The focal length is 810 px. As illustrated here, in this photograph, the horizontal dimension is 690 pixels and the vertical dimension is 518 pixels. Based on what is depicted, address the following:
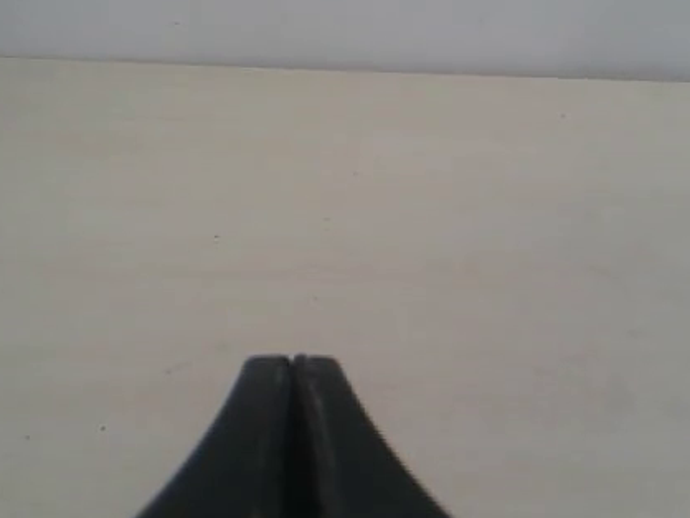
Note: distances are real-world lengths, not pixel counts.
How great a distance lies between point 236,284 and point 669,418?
0.716 ft

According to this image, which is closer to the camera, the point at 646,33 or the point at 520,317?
the point at 520,317

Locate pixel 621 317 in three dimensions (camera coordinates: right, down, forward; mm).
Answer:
(147, 30, 450)

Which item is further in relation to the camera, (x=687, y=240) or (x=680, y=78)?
(x=680, y=78)

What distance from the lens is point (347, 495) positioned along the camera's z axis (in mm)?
82

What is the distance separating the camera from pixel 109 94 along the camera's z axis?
59.9 centimetres

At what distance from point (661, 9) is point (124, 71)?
1.470ft

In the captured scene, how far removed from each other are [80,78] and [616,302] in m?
0.421

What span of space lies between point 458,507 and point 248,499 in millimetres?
276

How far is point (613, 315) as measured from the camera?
45.0cm

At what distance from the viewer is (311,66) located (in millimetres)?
676

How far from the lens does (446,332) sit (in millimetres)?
424

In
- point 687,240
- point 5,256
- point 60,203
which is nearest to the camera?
point 5,256

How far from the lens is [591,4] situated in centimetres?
67.8

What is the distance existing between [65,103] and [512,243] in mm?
335

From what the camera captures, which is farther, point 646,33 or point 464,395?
point 646,33

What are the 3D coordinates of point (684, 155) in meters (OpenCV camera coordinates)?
(0.247, -0.076, 0.612)

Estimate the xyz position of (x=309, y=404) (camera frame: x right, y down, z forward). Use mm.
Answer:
(-4, 18, 100)

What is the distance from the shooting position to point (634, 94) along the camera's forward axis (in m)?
0.694

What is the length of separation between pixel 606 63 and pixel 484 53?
0.363 ft

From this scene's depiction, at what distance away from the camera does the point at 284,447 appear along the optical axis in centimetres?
9.3

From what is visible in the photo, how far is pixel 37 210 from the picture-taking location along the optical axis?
47.0 cm

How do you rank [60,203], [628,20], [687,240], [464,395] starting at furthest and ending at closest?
[628,20]
[687,240]
[60,203]
[464,395]
